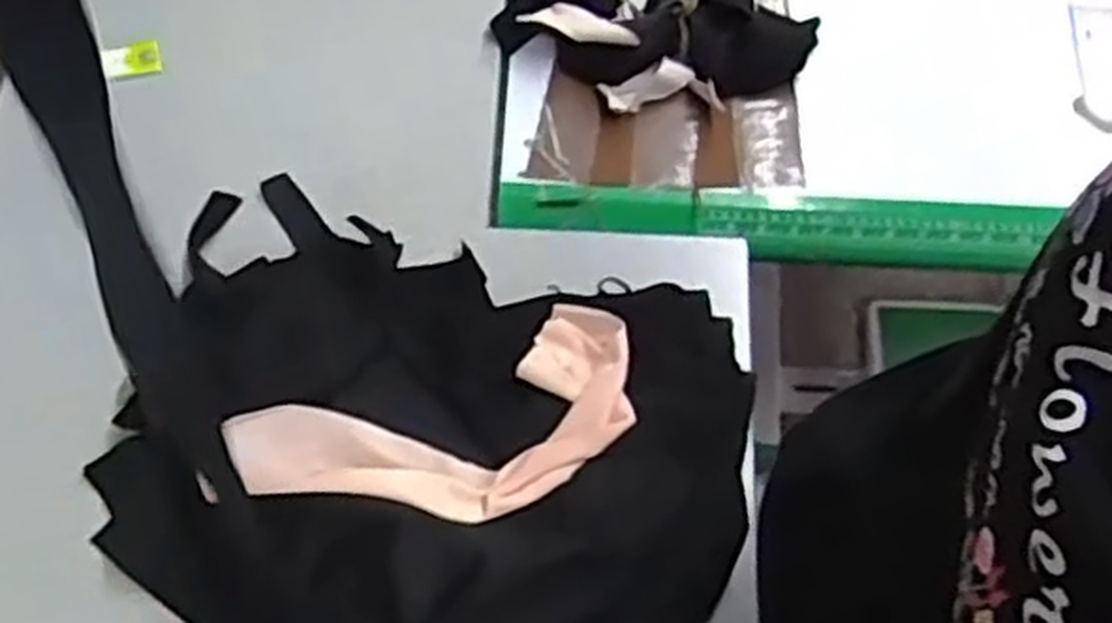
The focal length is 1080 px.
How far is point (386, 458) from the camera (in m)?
0.63
